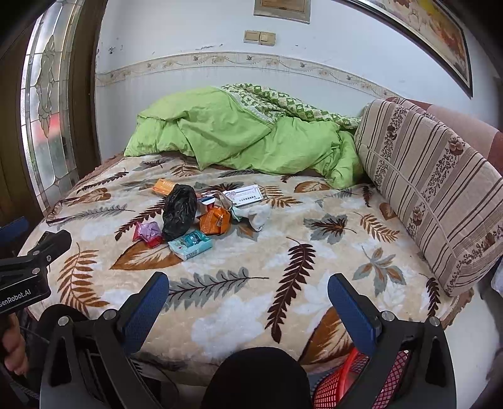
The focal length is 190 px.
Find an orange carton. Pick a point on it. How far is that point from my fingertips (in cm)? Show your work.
Where the fingertips would meet: pixel (249, 270), depth ≈ 12.9 cm
Orange carton: pixel (213, 222), depth ≈ 41.1 cm
Ahead = object depth - fingertip depth = 41.1 - 12.9 = 28.2 cm
Right of the fingertips ≈ -7.4 cm
Down from the fingertips ≈ -2.5 cm
Straight-line distance = √(ahead² + right² + down²) = √(28.2² + (-7.4)² + (-2.5)²) = 29.3 cm
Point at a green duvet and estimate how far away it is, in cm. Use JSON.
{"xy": [238, 125], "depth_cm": 72.1}
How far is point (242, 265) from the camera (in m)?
0.35
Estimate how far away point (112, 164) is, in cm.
72.4
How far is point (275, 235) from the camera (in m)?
0.44
